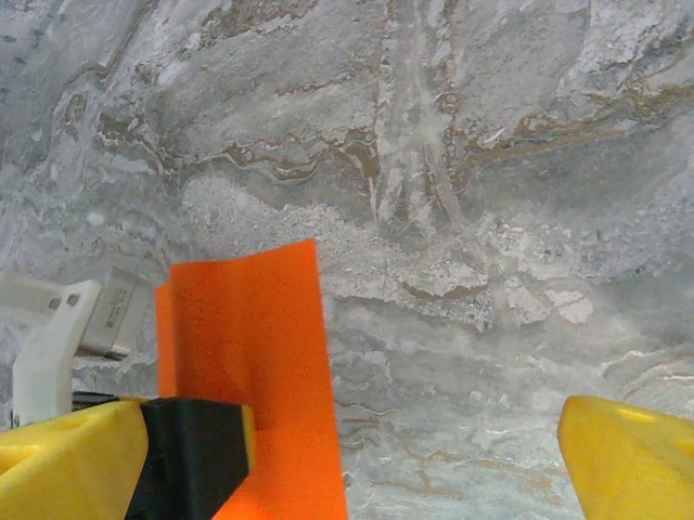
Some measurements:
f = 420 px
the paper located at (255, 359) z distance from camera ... 258 mm
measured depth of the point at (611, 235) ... 154 mm
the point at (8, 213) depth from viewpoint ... 520 mm
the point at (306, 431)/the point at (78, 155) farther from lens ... the point at (78, 155)
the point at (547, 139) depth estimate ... 168 mm
